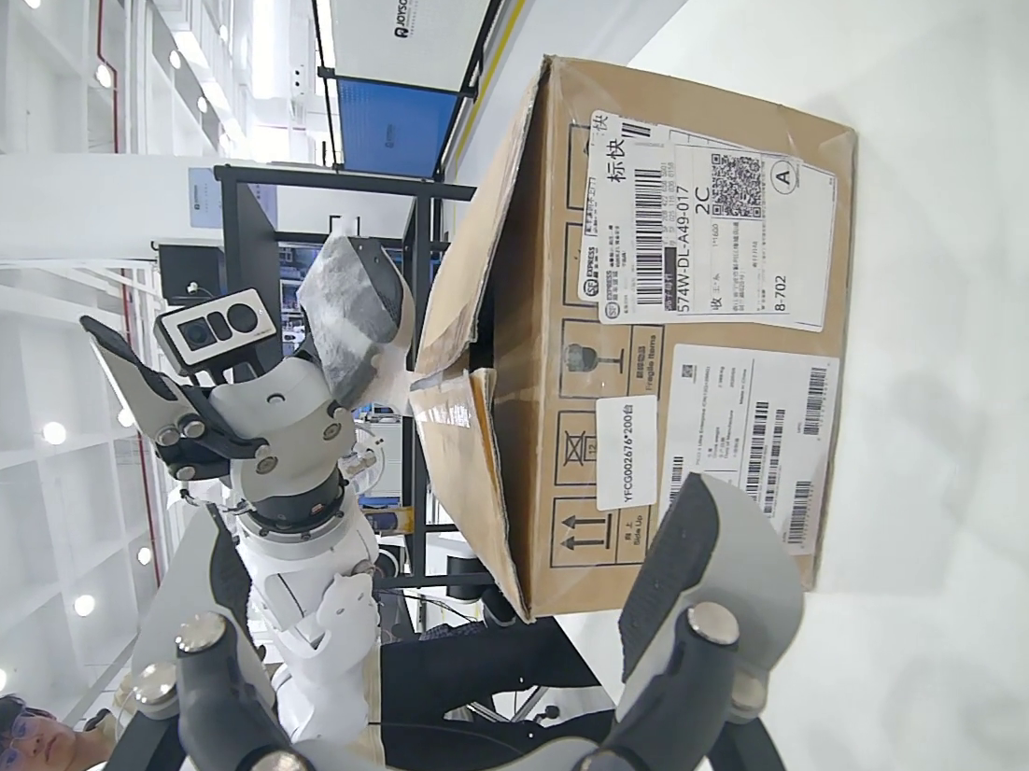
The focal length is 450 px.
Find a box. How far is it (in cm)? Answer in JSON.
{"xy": [702, 274], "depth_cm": 19.8}
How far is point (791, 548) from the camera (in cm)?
23.0
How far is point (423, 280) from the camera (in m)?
0.843
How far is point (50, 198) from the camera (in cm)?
325.0
